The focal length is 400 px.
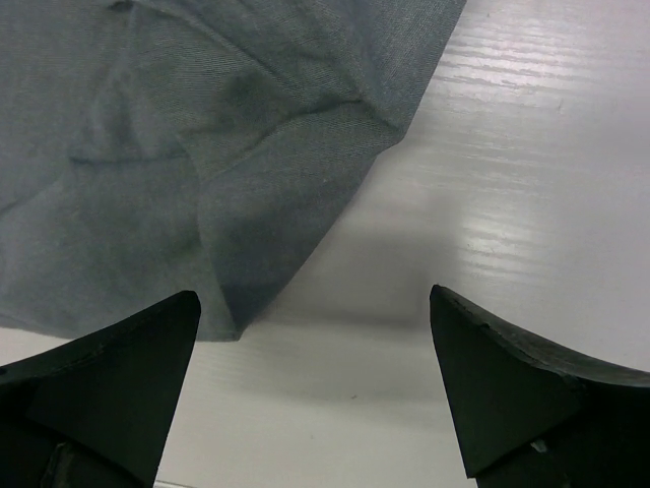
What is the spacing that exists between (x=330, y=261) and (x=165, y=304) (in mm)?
62

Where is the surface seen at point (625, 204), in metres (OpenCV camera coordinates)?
(0.104, -0.015, 0.139)

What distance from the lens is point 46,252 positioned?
0.157 metres

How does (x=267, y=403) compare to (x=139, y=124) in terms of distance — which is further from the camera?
(x=267, y=403)

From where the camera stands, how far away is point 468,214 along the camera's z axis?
0.146m

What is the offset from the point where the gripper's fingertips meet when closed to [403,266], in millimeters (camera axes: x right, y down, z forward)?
(35, -12, 5)

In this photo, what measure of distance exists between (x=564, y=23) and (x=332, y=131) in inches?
3.09

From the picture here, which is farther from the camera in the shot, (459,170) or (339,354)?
(339,354)

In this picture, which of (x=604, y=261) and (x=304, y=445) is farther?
(x=304, y=445)

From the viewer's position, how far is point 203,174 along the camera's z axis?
0.474ft

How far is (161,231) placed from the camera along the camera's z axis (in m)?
0.155

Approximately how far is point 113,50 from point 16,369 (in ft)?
0.353

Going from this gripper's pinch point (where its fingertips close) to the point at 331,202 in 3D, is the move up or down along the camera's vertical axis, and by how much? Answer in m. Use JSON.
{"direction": "up", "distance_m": 0.035}

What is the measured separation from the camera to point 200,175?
0.145m

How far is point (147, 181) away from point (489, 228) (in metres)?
0.127

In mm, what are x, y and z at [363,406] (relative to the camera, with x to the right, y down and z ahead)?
(16, 71, 180)

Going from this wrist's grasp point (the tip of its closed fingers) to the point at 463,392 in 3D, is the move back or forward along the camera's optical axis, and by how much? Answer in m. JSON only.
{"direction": "back", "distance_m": 0.032}

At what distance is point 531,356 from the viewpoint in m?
0.084

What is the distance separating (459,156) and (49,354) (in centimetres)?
13.1

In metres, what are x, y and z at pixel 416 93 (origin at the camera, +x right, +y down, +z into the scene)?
(0.028, -0.048, 0.125)

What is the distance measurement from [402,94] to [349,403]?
0.428 feet

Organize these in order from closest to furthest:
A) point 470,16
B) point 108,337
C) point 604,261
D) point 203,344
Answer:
1. point 108,337
2. point 470,16
3. point 604,261
4. point 203,344

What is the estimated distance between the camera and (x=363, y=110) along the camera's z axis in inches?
4.99

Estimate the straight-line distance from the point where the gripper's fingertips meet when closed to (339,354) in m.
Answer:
0.036

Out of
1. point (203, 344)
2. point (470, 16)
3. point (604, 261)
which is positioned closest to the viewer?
point (470, 16)

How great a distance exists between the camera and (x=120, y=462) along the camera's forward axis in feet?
0.311

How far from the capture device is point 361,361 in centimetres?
17.1
